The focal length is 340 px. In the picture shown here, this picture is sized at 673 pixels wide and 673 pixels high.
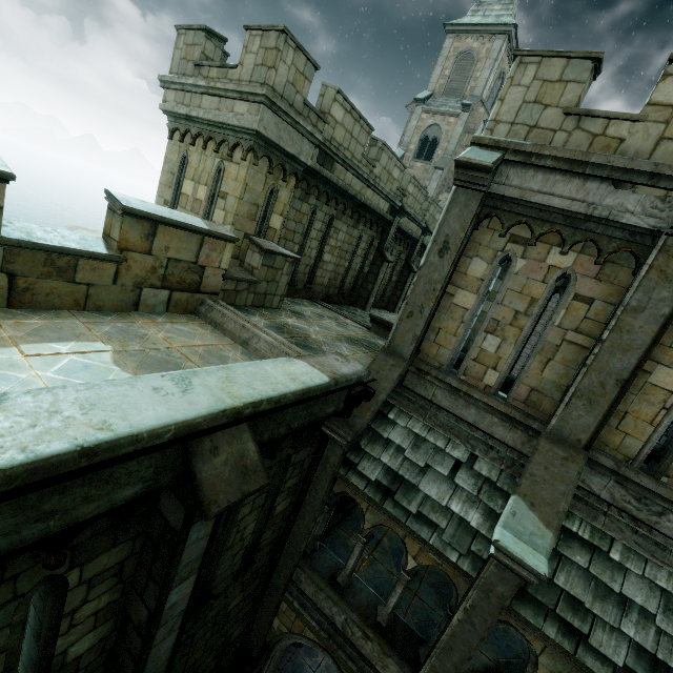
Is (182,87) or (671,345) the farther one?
(182,87)

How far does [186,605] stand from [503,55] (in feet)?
122

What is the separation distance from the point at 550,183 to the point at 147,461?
6.81 meters

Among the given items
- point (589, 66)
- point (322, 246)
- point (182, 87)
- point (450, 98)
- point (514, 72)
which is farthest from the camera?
point (450, 98)

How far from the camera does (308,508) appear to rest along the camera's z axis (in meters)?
6.77

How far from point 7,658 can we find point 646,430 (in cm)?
807

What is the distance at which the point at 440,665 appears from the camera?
547cm

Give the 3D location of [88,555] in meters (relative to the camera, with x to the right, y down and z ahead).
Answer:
(-2.31, 2.04, 3.14)

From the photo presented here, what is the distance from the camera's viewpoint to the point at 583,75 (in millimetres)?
5305

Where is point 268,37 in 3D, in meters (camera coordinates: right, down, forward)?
(-1.46, -6.45, 7.25)

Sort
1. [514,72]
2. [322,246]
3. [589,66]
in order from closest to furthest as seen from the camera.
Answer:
[589,66], [514,72], [322,246]

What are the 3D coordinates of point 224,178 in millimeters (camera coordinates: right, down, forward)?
(-2813, -3976, 8453)

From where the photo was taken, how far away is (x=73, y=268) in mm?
5090

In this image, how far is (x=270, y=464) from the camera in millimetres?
5266

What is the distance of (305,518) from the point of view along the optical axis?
682 centimetres

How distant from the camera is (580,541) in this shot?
5.23m

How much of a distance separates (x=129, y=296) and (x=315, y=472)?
4.76 meters

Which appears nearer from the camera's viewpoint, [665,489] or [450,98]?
[665,489]

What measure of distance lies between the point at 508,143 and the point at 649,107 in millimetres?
1828

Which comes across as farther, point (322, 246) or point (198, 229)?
point (322, 246)

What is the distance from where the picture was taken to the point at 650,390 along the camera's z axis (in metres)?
5.16

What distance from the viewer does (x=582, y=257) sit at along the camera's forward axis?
219 inches

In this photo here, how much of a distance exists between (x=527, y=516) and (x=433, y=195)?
27488 mm
